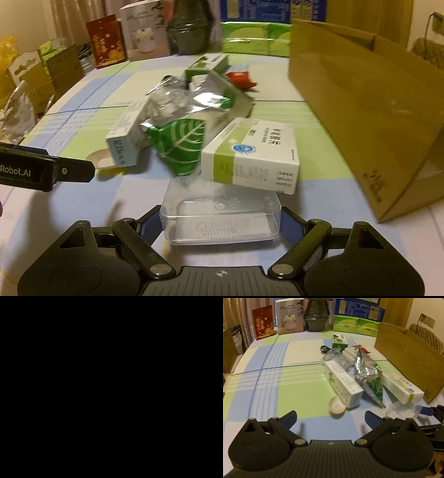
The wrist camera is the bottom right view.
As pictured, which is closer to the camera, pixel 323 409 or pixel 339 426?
pixel 339 426

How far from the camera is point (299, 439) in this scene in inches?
2.46

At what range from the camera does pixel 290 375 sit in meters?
0.26

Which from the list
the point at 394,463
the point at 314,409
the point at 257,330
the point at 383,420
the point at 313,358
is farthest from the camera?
the point at 257,330

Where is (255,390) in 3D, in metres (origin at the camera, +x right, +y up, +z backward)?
(-0.195, -0.007, -0.213)

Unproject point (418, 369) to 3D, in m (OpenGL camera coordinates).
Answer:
(0.270, 0.057, -0.250)

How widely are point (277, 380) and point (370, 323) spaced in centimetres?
52.7

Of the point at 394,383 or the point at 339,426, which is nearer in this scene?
the point at 339,426

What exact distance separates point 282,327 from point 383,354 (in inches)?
18.87

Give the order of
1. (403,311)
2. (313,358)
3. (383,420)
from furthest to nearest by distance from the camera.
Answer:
(403,311) → (313,358) → (383,420)

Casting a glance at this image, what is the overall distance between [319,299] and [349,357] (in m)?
0.31

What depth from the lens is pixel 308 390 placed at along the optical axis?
0.23 meters

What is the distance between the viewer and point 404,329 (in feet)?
1.28

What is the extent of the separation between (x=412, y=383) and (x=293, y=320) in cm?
56.1

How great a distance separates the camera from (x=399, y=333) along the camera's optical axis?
277 mm

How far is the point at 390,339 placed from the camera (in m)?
0.33

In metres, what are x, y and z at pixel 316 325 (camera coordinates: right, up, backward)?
(-0.083, 0.302, -0.439)

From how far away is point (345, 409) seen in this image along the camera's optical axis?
211 millimetres

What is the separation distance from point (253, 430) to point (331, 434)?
0.13 meters

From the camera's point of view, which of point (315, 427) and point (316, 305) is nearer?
point (315, 427)

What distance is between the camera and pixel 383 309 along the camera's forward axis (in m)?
0.41

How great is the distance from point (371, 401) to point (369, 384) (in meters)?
0.05

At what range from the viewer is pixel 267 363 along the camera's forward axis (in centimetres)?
28.2
